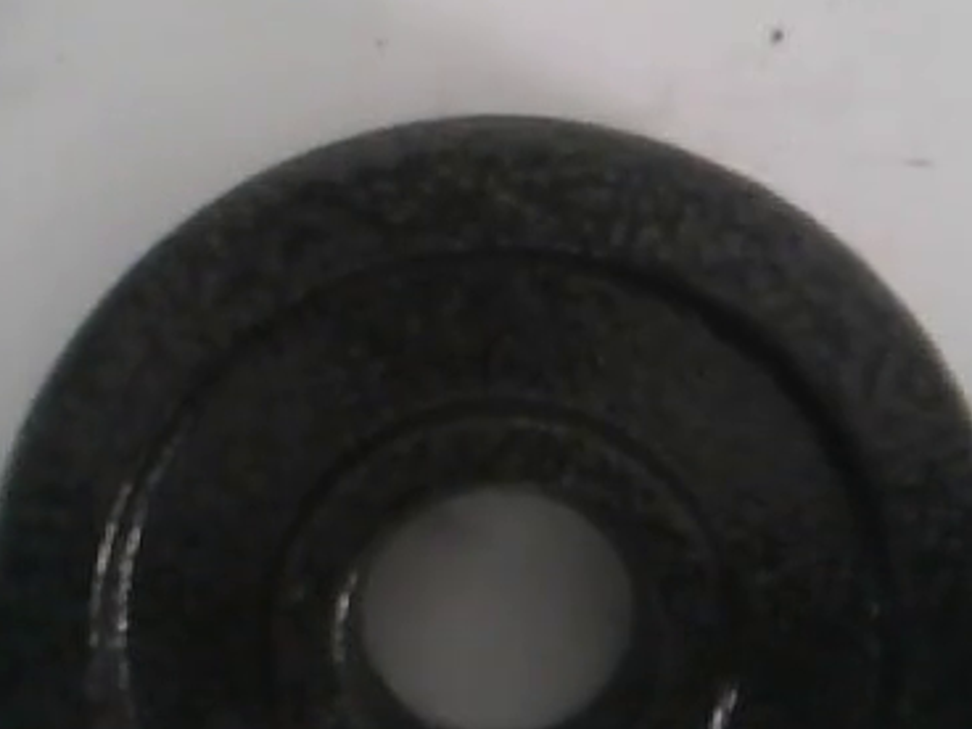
| EE-frame delta to the black plate at column 505, row 312 | right: 3 mm / up: 31 mm / forward: 5 mm |
